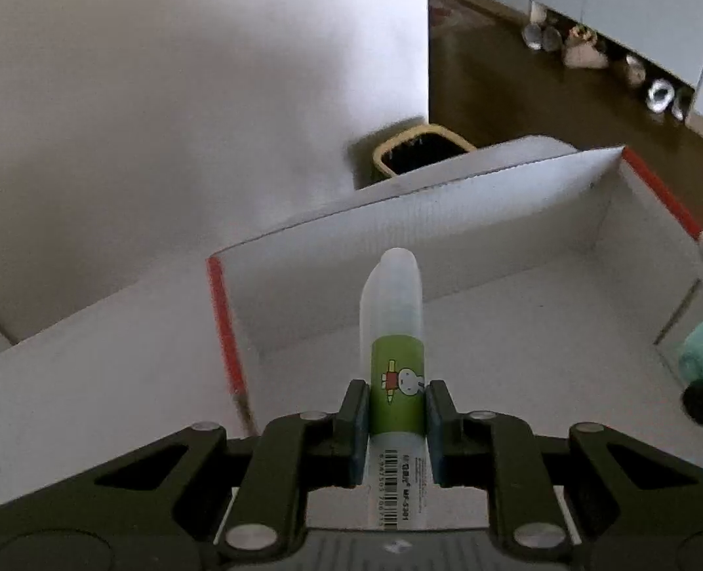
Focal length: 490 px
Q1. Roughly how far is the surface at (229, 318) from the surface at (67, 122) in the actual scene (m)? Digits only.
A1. 0.813

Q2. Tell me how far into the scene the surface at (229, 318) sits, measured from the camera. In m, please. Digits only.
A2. 0.238

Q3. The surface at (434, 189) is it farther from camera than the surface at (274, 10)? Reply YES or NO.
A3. NO

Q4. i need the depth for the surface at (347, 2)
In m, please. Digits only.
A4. 0.910

